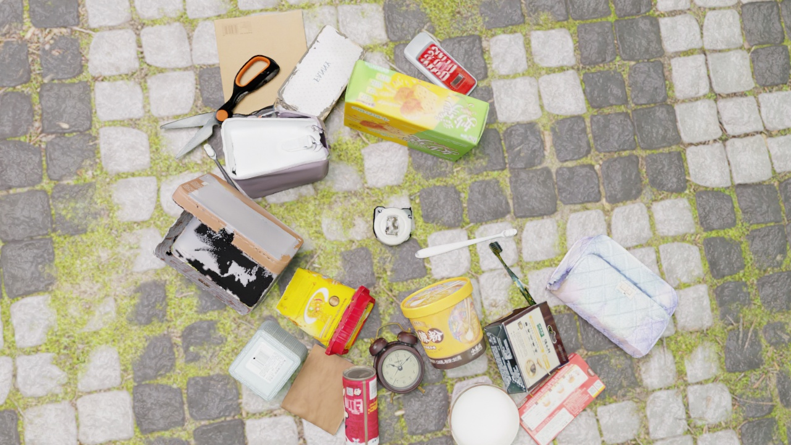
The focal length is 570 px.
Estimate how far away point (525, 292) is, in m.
0.961
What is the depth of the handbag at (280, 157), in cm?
85.2
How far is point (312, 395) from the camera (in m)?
0.907
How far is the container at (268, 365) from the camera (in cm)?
86.6
